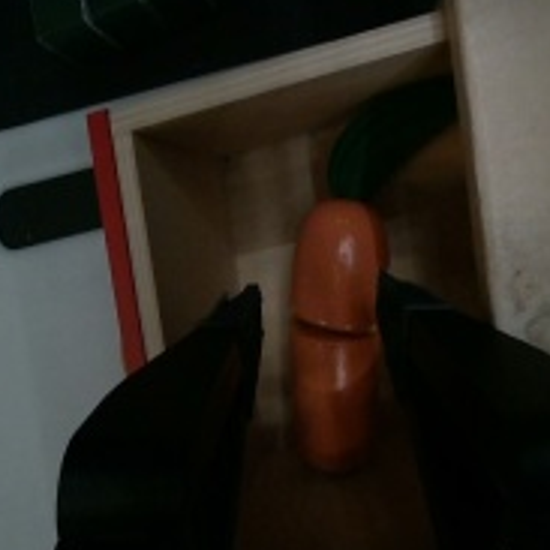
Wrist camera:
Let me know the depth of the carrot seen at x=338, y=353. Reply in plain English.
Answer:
Measured from the camera, the carrot seen at x=338, y=353 is 17.6 cm away.
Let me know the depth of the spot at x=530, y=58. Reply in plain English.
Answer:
Measured from the camera, the spot at x=530, y=58 is 10.2 cm away.
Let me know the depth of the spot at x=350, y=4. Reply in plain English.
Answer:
Measured from the camera, the spot at x=350, y=4 is 21.3 cm away.
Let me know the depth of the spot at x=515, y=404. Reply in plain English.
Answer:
Measured from the camera, the spot at x=515, y=404 is 7.7 cm away.
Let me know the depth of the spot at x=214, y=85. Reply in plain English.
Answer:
Measured from the camera, the spot at x=214, y=85 is 14.1 cm away.
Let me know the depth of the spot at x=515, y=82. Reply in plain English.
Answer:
Measured from the camera, the spot at x=515, y=82 is 10.3 cm away.
